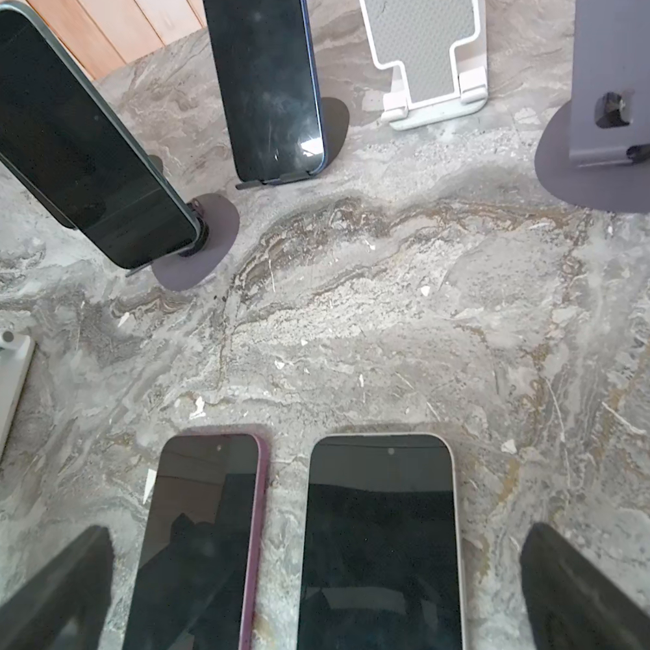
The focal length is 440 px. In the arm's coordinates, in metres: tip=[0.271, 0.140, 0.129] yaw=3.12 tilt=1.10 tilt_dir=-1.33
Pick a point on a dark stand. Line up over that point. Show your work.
Dark stand: pixel (339, 122)
Going straight down, the gripper lands at: (429, 569)
Gap right in the picture ≈ -0.029 m
Gap up in the picture ≈ 0.282 m
Picture right, in the arm's axes = (cos(yaw), sin(yaw)) = (cos(3.12), sin(3.12)) = (-1.000, 0.022)
Picture up, in the arm's axes = (-sin(yaw), cos(yaw)) = (-0.022, -1.000)
Move = gap right * picture right + gap up * picture up = -0.029 * (-1.000, 0.022) + 0.282 * (-0.022, -1.000) = (0.023, -0.283) m
Target = tip + move = (0.271, 0.140) + (0.023, -0.283) = (0.294, -0.143) m
Distance to move = sqrt(0.023^2 + (-0.283)^2) = 0.284 m
Lined up to begin with (within 0.02 m)? 0.284 >= 0.02, so no
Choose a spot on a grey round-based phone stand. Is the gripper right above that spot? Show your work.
Grey round-based phone stand: pixel (178, 271)
Going straight down, the gripper lands at: (429, 569)
Gap right in the picture ≈ -0.170 m
Gap up in the picture ≈ 0.194 m
Picture right, in the arm's axes = (cos(yaw), sin(yaw)) = (cos(3.12), sin(3.12)) = (-1.000, 0.022)
Picture up, in the arm's axes = (-sin(yaw), cos(yaw)) = (-0.022, -1.000)
Move = gap right * picture right + gap up * picture up = -0.170 * (-1.000, 0.022) + 0.194 * (-0.022, -1.000) = (0.166, -0.198) m
Target = tip + move = (0.271, 0.140) + (0.166, -0.198) = (0.437, -0.058) m
Distance to move = sqrt(0.166^2 + (-0.198)^2) = 0.258 m
Lined up (within 0.02 m)? 0.258 >= 0.02, so no
